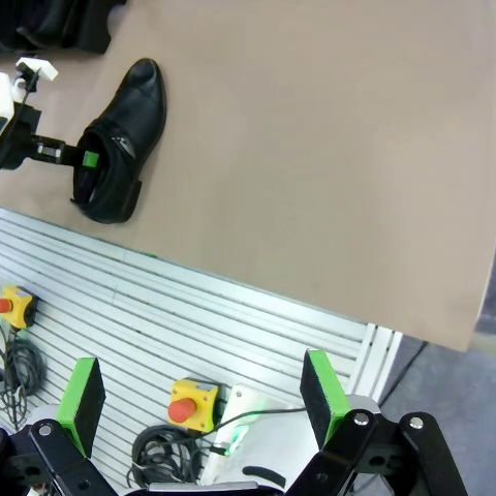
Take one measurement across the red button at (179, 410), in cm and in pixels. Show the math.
Real span ≈ 4.4 cm
Edges: (168, 410), (195, 410)
Span in pixels = 195 - 168 = 27 px
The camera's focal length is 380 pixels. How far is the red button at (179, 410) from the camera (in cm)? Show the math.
Distance from the camera = focal length × real span / span in pixels = 380 × 4.4 / 27 = 61.9 cm
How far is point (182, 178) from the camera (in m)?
0.542
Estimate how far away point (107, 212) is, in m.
0.524
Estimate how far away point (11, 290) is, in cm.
82.2
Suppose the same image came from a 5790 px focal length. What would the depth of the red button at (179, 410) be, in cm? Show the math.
Distance from the camera = focal length × real span / span in pixels = 5790 × 4.4 / 27 = 943.6 cm
